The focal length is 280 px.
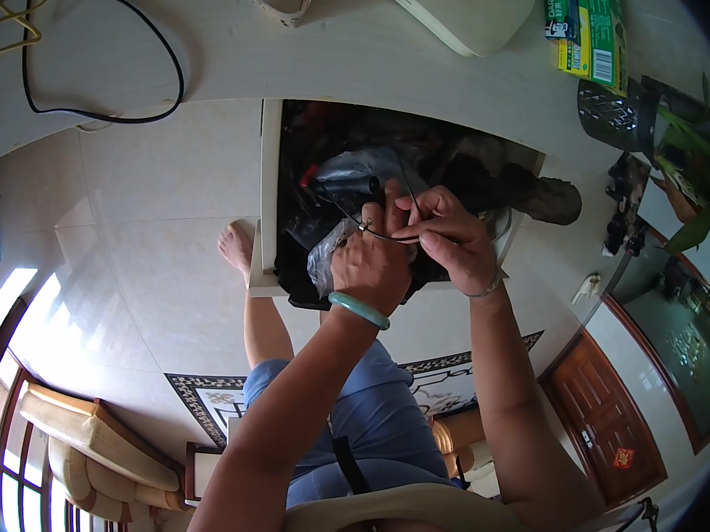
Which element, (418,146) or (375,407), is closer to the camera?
(418,146)

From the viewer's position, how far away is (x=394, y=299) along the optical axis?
279 mm

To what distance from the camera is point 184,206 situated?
2.051ft

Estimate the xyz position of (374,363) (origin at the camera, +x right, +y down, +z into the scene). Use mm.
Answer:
(37, 181, 495)

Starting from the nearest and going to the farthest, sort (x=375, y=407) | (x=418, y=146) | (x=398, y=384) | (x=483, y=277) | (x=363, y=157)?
1. (x=483, y=277)
2. (x=363, y=157)
3. (x=418, y=146)
4. (x=375, y=407)
5. (x=398, y=384)

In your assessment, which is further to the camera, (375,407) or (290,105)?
(375,407)

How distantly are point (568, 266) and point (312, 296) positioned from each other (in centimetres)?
147.3

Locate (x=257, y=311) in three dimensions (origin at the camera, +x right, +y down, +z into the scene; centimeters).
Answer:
(-24.3, 11.5, 66.7)

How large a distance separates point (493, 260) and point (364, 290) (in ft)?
0.431

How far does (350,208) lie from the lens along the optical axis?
0.290 meters

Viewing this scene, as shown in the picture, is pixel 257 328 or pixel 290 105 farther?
pixel 257 328

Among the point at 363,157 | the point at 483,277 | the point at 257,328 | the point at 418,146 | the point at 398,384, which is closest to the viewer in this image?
the point at 483,277

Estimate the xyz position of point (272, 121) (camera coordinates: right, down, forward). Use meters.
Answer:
(-0.080, -0.143, 0.242)

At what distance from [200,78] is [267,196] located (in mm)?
154

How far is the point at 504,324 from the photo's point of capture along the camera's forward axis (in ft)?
0.880

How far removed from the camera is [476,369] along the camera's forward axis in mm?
310

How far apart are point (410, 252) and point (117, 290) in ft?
3.081

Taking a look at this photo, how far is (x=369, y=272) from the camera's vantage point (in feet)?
0.879

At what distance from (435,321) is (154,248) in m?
1.122

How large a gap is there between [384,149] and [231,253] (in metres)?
0.568

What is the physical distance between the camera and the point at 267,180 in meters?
0.278

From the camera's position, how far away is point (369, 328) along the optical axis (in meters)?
0.274

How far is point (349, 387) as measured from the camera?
0.474 meters
